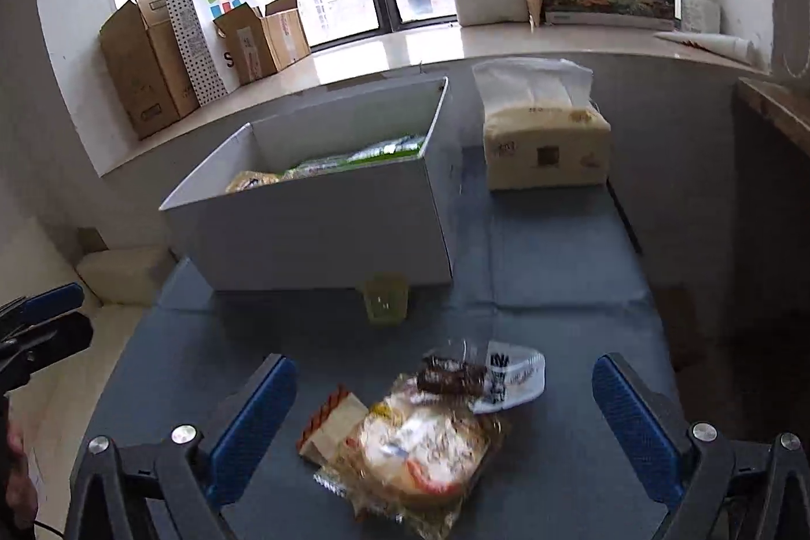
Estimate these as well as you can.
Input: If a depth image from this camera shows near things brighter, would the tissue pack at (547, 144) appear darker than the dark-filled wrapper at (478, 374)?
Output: yes
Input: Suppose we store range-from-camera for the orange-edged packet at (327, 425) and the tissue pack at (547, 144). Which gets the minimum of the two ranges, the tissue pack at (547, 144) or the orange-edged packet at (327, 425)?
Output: the orange-edged packet
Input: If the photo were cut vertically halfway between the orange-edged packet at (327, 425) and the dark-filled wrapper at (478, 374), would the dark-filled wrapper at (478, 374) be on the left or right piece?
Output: right
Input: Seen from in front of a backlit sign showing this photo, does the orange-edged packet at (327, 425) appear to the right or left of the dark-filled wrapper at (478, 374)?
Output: left
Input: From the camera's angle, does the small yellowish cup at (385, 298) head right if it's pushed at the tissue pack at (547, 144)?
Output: yes
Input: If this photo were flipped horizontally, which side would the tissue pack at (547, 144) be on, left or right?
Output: left
